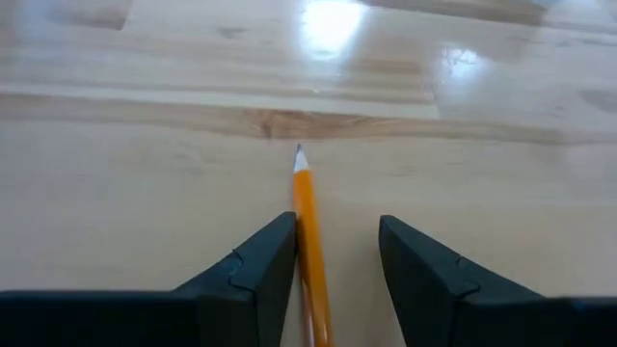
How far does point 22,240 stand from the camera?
0.237 ft

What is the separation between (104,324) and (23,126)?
0.091 meters

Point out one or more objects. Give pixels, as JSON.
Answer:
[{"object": "orange pencil", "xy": [308, 240]}]

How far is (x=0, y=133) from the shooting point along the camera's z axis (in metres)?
0.085

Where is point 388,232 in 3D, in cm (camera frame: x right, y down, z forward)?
(1.8, 1.3, 7.3)

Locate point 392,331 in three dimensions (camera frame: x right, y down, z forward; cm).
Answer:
(1.9, 3.7, 7.3)

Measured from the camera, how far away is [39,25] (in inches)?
4.23

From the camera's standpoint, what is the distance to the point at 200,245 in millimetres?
76

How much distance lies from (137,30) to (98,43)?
1.3cm

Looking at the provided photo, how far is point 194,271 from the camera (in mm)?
74

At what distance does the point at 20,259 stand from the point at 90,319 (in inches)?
2.50

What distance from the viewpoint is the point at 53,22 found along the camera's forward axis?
10.9 cm

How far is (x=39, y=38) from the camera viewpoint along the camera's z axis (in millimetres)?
104

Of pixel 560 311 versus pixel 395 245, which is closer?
pixel 560 311

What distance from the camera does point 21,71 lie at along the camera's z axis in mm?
97

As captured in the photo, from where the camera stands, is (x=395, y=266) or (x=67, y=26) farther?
(x=67, y=26)

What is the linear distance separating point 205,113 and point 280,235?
0.168 ft
